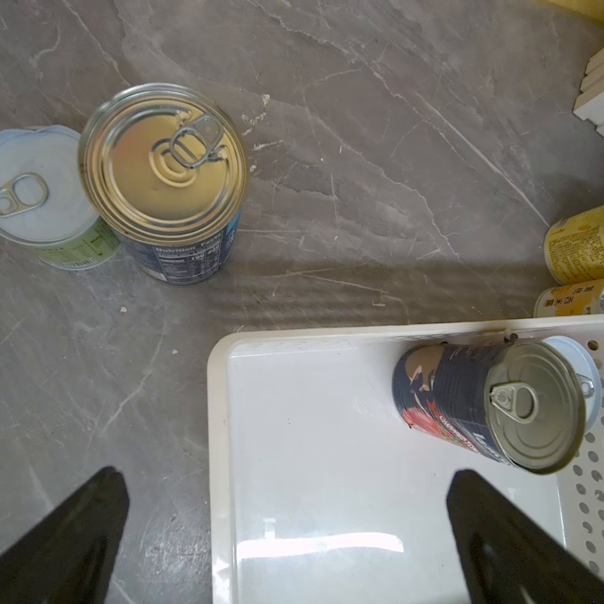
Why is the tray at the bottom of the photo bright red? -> It isn't red; it's white.
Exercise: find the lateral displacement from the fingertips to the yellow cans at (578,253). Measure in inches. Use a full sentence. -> Measured left/right from the fingertips, the yellow cans at (578,253) sits 11.6in to the right.
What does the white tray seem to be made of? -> It looks like plastic.
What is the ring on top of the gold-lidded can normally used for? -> It is pulled to open the can.
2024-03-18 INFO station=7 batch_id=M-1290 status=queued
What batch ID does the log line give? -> The log line gives the batch ID as M-1290.
